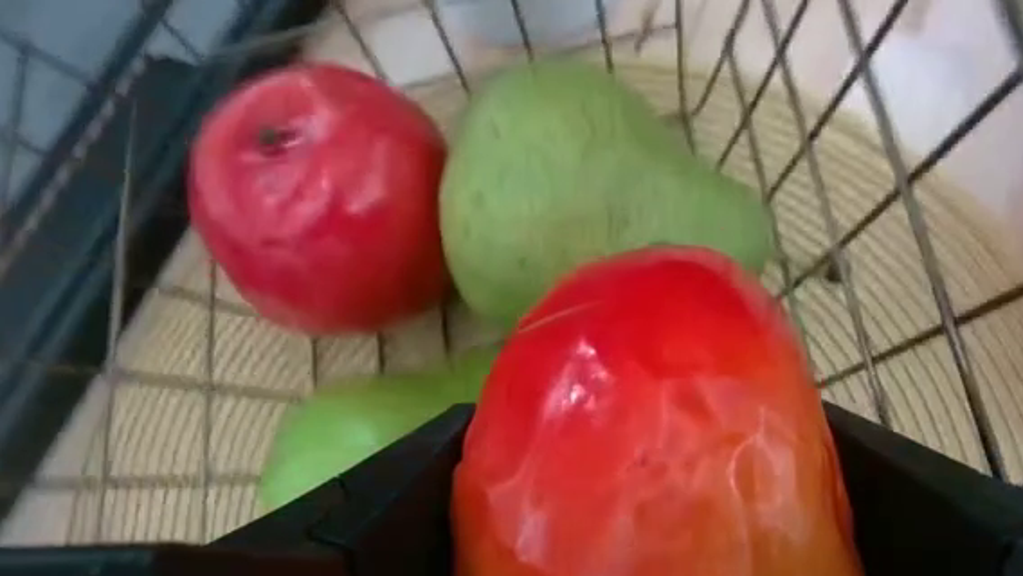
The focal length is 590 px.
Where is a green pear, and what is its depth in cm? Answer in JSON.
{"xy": [579, 182], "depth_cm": 14.8}
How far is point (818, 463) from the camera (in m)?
0.08
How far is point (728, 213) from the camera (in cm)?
16.2
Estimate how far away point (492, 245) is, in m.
0.15
